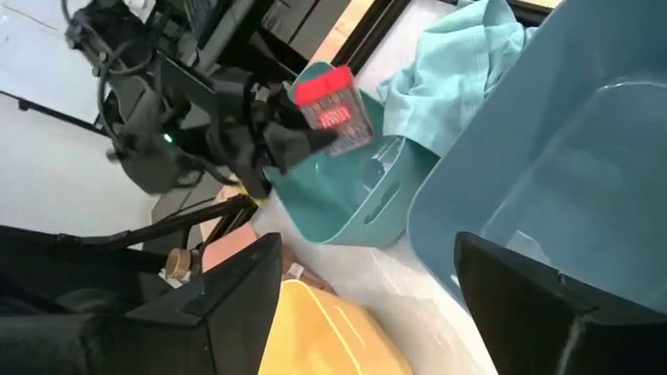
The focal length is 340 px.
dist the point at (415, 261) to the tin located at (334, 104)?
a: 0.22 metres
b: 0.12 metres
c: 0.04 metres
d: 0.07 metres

a

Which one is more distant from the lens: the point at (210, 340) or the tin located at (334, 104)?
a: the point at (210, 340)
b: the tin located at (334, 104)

b

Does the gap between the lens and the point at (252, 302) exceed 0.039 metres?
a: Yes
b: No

a

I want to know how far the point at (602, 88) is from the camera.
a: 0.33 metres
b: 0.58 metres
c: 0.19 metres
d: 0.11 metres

a

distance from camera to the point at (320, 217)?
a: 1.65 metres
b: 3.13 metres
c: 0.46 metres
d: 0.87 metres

c

